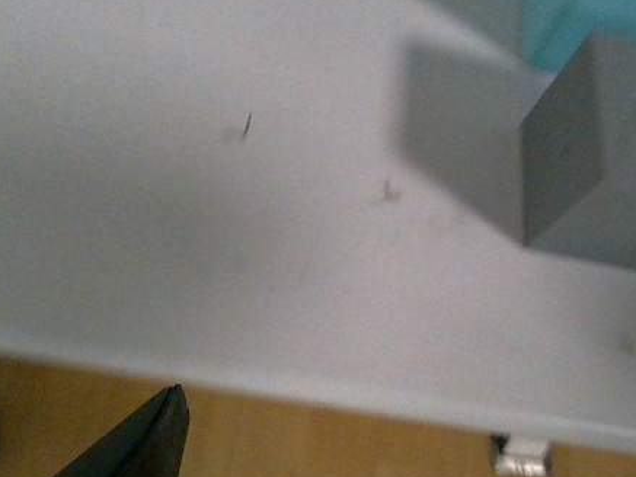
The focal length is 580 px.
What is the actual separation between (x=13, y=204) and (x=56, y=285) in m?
0.049

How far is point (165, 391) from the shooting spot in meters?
0.096

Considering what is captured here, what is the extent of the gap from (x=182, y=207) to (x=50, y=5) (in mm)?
150

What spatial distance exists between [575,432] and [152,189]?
0.821 feet

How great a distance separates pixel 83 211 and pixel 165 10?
140 millimetres

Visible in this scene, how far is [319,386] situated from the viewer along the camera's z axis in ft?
0.890

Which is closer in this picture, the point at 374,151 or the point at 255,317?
the point at 255,317

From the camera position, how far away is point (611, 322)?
1.020 feet

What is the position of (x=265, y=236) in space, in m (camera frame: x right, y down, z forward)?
(-0.027, -0.001, 0.304)

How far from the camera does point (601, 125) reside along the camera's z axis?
0.852 ft

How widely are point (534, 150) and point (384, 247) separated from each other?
103 millimetres

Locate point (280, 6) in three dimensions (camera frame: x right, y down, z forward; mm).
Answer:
(-23, -145, 374)

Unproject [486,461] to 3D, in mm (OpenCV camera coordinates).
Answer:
(278, 368, 919)

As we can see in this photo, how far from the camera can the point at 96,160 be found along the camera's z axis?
0.309 meters

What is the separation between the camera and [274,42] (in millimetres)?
361

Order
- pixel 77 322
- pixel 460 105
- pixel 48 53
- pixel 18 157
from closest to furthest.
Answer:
pixel 77 322, pixel 18 157, pixel 48 53, pixel 460 105

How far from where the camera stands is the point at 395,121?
0.349 meters

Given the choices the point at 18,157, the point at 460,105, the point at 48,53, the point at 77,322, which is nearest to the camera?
the point at 77,322

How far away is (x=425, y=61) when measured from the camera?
1.223 ft

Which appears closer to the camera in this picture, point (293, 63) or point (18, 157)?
point (18, 157)

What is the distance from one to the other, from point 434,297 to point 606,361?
101 mm

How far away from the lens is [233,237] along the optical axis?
0.986ft
